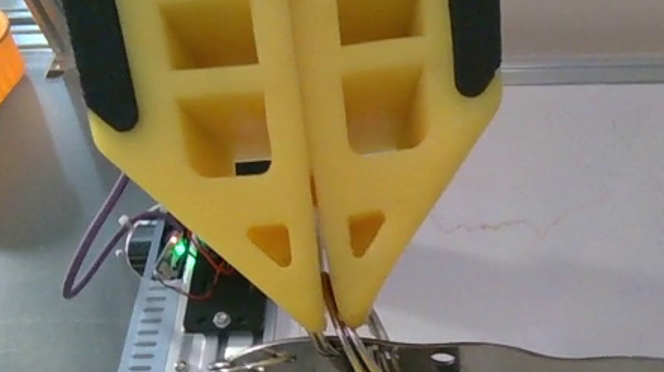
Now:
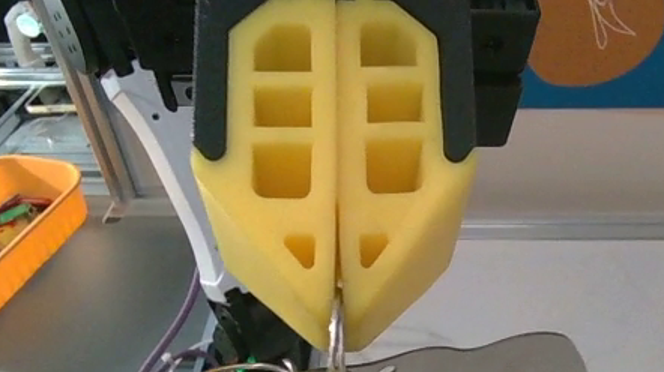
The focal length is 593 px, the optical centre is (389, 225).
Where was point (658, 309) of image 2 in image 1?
[644, 158]
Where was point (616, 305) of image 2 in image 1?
[600, 154]
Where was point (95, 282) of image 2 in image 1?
[42, 143]
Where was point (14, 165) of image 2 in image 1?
out of view
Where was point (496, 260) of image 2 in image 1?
hidden
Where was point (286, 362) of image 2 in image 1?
hidden
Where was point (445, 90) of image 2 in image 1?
moved
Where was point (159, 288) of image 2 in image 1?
hidden
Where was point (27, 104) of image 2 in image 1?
out of view
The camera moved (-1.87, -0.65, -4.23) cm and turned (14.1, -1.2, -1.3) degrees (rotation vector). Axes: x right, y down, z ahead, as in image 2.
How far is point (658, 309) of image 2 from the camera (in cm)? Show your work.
Same point in image 1: (644, 158)
Lens distortion: small
Corrected for the turn = (644, 158) rotated by (-14.1, 1.2, 1.3) degrees = (660, 311)
Shift in x = 660 - 658 = 2 px, too small to triangulate
Depth by eye ≈ 65.6 cm
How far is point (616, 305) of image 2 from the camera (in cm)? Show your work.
Same point in image 1: (600, 154)
Lens distortion: small
Corrected for the turn = (600, 154) rotated by (-14.1, 1.2, 1.3) degrees = (614, 306)
Shift in x = 614 - 616 = -2 px, too small to triangulate
Depth by eye ≈ 66.1 cm
